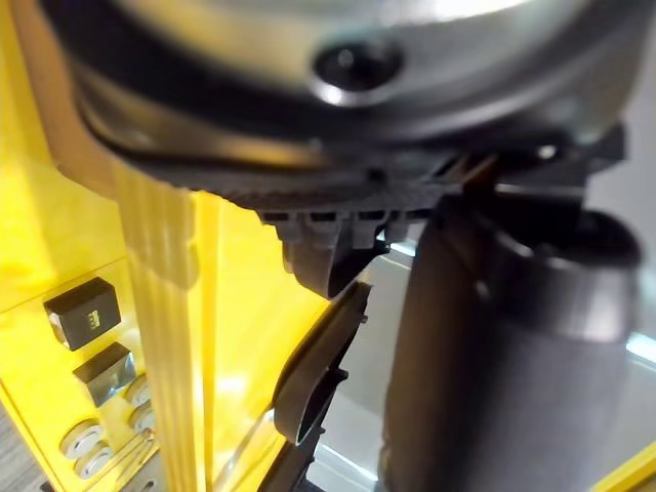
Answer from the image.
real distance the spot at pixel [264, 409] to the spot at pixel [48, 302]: 58.2 cm
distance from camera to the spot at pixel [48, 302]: 62.3 cm
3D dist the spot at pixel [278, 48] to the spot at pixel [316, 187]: 2.3 cm
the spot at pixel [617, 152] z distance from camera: 5.2 cm
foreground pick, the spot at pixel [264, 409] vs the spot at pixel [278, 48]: the spot at pixel [278, 48]
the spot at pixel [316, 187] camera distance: 5.9 cm
